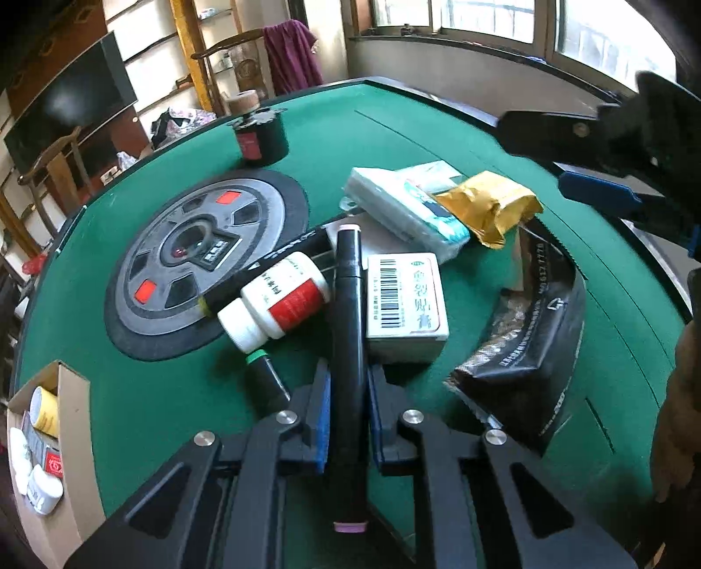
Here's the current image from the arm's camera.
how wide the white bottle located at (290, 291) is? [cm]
3.2 centimetres or so.
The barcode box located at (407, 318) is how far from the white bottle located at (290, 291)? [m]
roughly 0.058 metres
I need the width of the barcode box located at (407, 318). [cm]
Looks like 3.4 centimetres.
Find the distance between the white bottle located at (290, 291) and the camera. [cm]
It's about 13.0 centimetres away.
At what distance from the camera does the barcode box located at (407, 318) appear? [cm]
Somewhere near 11.1 centimetres.
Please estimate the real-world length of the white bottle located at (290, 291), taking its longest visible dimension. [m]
It's about 0.056 metres long.
